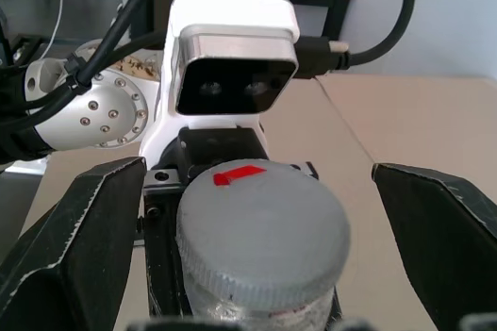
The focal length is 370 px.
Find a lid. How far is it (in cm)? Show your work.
Pixel: (261, 234)
Edge pixels: (177, 217), (347, 254)
Size in pixels = sqrt((347 - 177)^2 + (254 - 217)^2) = 174 px
Actual size: about 4.4 cm
Distance = focal length * actual size / size in pixels = 370 * 4.4 / 174 = 9.4 cm
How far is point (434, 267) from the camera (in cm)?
7.7
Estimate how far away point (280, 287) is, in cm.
8.2
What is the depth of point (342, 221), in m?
0.098
